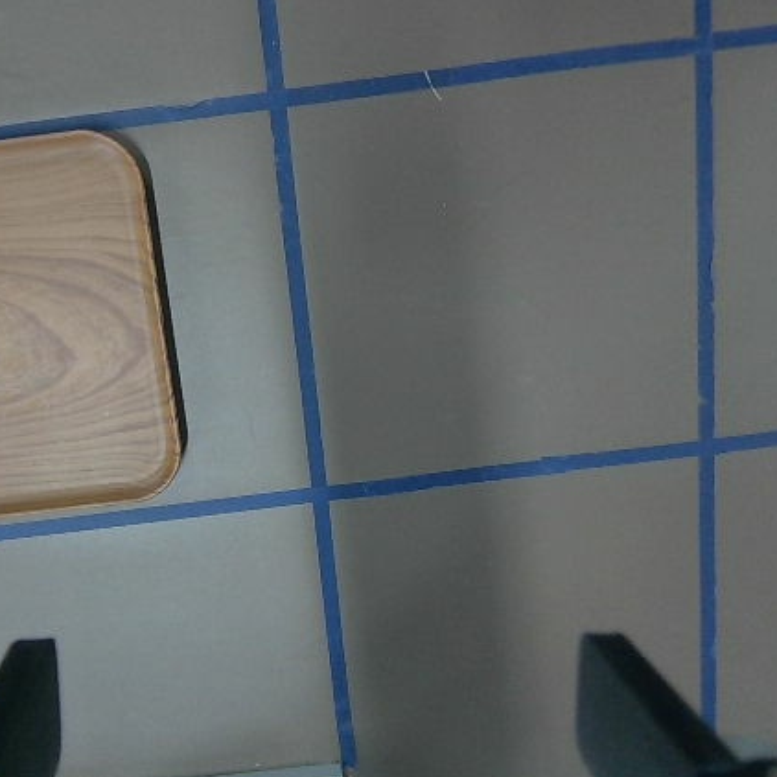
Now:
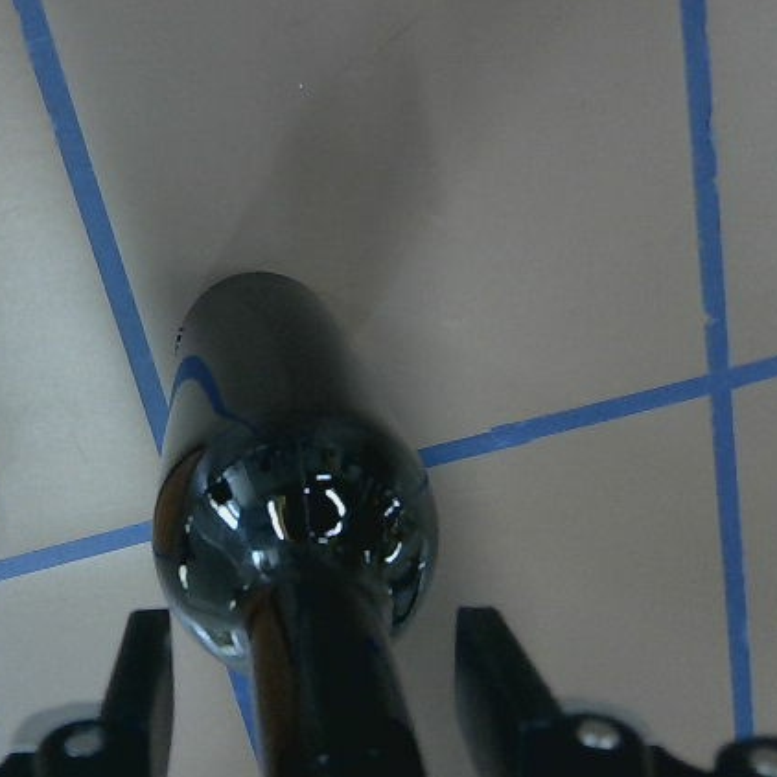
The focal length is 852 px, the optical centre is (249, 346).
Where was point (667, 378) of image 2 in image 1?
[669, 439]
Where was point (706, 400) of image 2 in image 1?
[696, 460]
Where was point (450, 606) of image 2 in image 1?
[495, 591]
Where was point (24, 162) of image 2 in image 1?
[257, 229]
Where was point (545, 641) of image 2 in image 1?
[563, 631]
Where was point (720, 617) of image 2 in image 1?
[696, 632]
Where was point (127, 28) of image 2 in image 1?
[340, 155]
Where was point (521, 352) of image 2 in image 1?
[569, 405]
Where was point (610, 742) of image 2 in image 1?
on the gripper
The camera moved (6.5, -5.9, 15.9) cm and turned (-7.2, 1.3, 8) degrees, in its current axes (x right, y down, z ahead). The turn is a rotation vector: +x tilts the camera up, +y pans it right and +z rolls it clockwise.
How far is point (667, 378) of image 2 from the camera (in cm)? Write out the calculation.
In image 1: (669, 439)
Lens distortion: small
Corrected for the turn = (669, 439) rotated by (7.2, -1.3, -8) degrees = (646, 274)
Disparity in y = 274 − 378 = -104 px
Pixels from centre = 274 − 346 = -72 px
Depth = (focal length × move down − pixels from centre × move ahead) ÷ disparity = (852 × (-5.9) − (-72) × 15.9) ÷ (-104) = (-5026.8 − (-1144.8)) ÷ (-104) = -3882 ÷ (-104) = 37.3 cm
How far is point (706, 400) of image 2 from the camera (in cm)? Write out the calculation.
In image 1: (696, 460)
Lens distortion: small
Corrected for the turn = (696, 460) rotated by (7.2, -1.3, -8) degrees = (674, 291)
Disparity in y = 291 − 400 = -109 px
Pixels from centre = 291 − 346 = -55 px
Depth = (focal length × move down − pixels from centre × move ahead) ÷ disparity = (852 × (-5.9) − (-55) × 15.9) ÷ (-109) = (-5026.8 − (-874.5)) ÷ (-109) = -4152.3 ÷ (-109) = 38.1 cm
